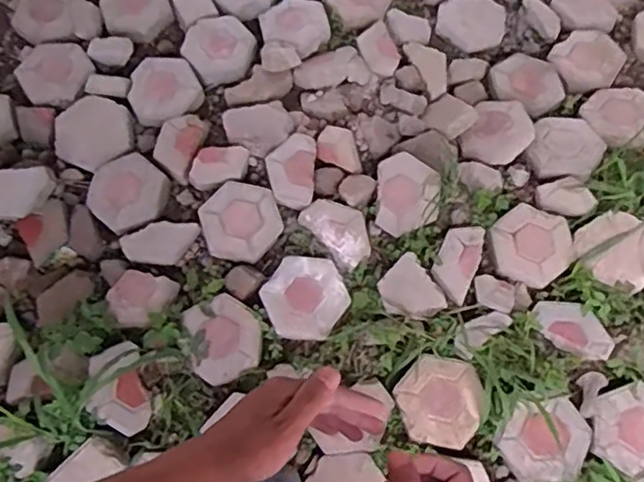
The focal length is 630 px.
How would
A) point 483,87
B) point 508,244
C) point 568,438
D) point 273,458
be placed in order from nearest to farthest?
point 273,458 < point 568,438 < point 508,244 < point 483,87

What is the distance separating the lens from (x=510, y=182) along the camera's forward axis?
5.371 ft

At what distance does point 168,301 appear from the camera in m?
1.505

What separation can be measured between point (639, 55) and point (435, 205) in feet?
2.594

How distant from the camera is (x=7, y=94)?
171.1cm

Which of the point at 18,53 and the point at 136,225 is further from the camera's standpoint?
the point at 18,53

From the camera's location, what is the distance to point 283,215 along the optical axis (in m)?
1.610

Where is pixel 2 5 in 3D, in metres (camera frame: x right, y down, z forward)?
(-0.923, -0.679, 1.829)

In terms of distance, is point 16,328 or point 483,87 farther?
point 483,87

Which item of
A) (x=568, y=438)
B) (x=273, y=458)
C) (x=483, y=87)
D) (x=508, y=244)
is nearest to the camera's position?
(x=273, y=458)

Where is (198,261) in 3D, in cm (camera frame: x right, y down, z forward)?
(-30.6, 5.1, 156.8)

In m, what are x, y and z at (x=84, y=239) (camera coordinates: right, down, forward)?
(-0.595, -0.003, 1.585)

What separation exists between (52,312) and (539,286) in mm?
1169

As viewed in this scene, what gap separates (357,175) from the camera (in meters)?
1.634

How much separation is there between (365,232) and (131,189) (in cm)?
61.1

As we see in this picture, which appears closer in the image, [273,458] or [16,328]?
[273,458]

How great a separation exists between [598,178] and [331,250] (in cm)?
70.1

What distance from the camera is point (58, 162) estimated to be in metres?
1.646

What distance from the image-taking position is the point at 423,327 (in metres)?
1.480

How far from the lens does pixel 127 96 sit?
171.7cm

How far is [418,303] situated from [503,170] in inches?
17.07

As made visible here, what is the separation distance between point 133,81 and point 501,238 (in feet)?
3.498

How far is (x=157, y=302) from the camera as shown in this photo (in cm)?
149.8
